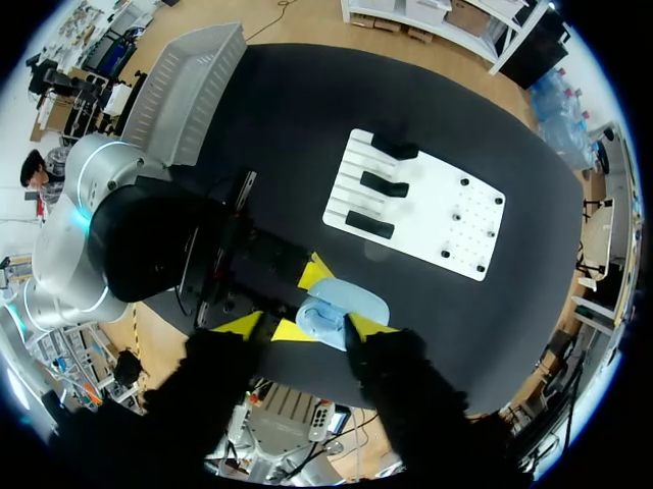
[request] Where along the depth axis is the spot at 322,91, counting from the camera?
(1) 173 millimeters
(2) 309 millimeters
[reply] (2) 309 millimeters
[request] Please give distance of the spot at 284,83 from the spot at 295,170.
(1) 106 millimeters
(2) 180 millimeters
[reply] (2) 180 millimeters
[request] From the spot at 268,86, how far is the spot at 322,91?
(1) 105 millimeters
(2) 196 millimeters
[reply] (1) 105 millimeters
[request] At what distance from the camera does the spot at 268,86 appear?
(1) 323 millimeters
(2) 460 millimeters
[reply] (1) 323 millimeters
